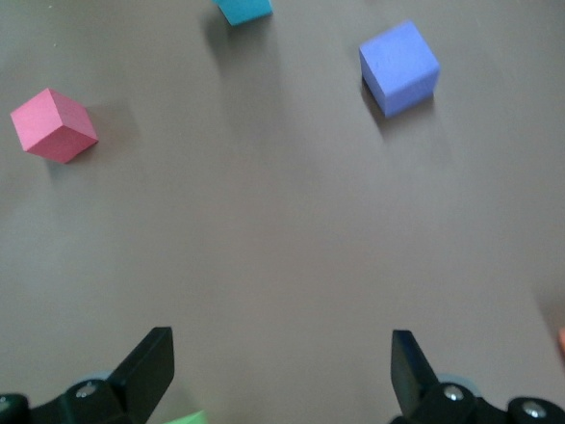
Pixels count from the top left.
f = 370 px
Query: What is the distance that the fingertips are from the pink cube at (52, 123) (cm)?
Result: About 44.3 cm
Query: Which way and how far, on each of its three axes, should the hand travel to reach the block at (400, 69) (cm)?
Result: 10.4 cm to the right; 16.7 cm up; 22.9 cm forward
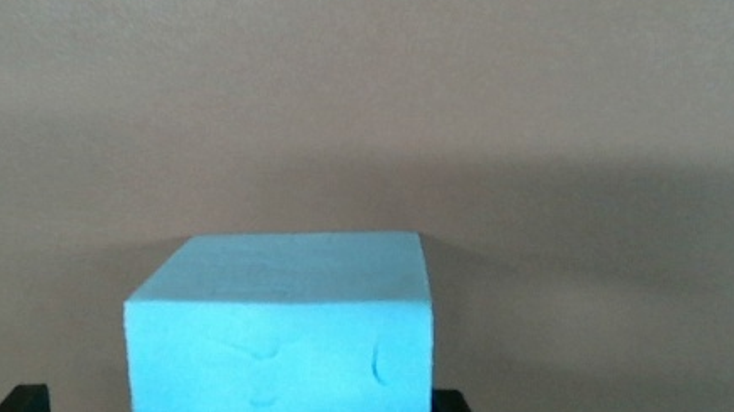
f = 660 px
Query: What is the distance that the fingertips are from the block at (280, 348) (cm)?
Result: About 4.6 cm
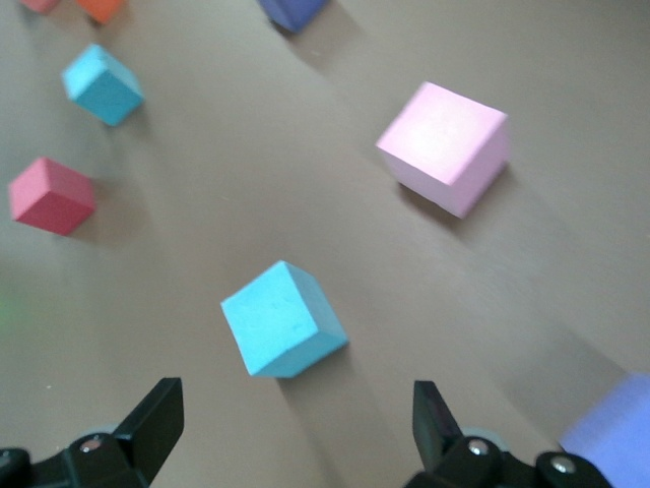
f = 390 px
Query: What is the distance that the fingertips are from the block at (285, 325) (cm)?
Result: About 10.9 cm
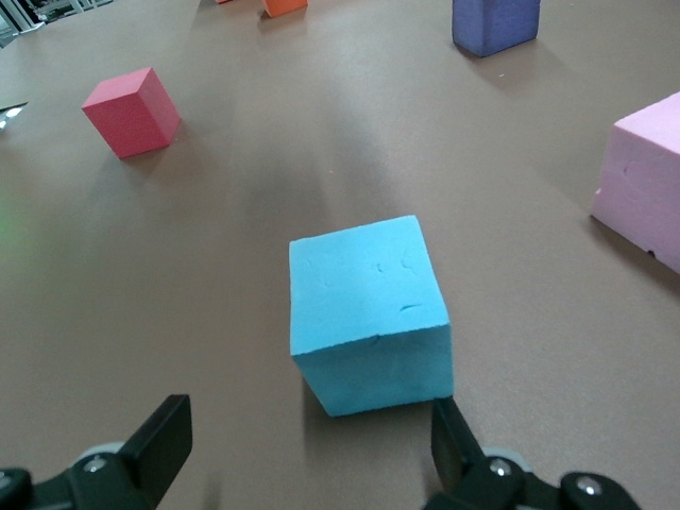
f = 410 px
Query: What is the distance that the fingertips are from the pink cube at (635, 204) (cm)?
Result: About 18.7 cm
